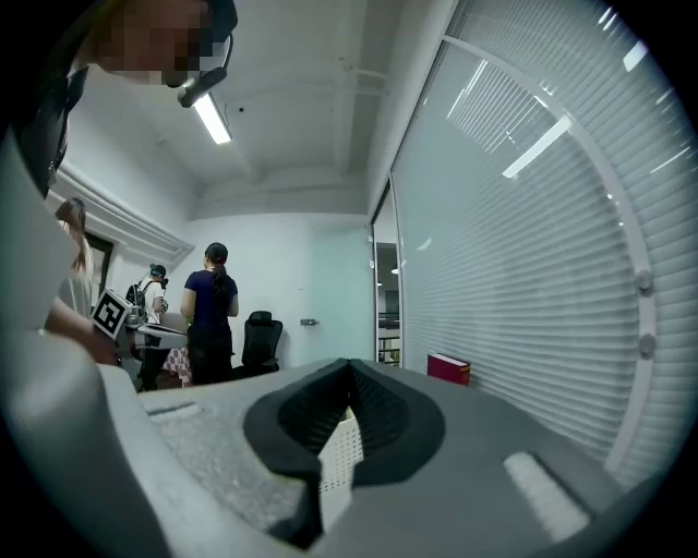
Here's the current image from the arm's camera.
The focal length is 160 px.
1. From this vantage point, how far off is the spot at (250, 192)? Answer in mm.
2500 mm
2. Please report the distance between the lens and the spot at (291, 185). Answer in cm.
257.2 cm
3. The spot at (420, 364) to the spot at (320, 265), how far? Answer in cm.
169.7 cm
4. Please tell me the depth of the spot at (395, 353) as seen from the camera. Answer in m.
2.348 m
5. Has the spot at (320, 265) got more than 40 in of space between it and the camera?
yes
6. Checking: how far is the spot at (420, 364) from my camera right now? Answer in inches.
33.1 in
